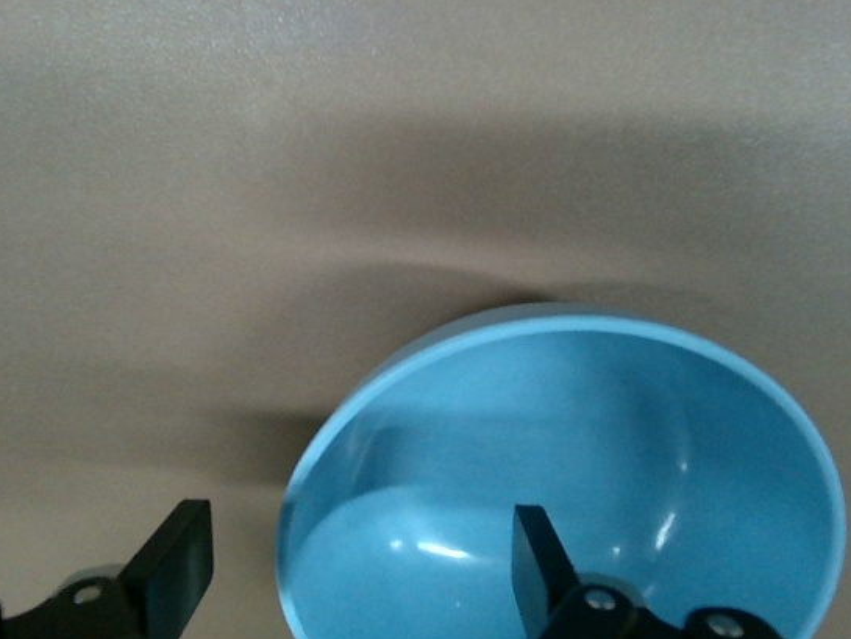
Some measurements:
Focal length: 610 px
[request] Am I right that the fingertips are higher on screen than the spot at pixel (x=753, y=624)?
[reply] Yes.
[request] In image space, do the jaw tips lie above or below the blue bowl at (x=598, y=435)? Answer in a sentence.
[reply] The jaw tips appear below the blue bowl at (x=598, y=435) in the photo.
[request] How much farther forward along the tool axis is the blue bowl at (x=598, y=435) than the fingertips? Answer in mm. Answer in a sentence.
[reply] The forward distance from the fingertips along the gripper's pointing direction to the blue bowl at (x=598, y=435) is 25 mm.
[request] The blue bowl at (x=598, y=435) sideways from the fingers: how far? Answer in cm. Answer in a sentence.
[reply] The arm's lateral step to align the jaws with the blue bowl at (x=598, y=435) is 7.2 cm to the right.
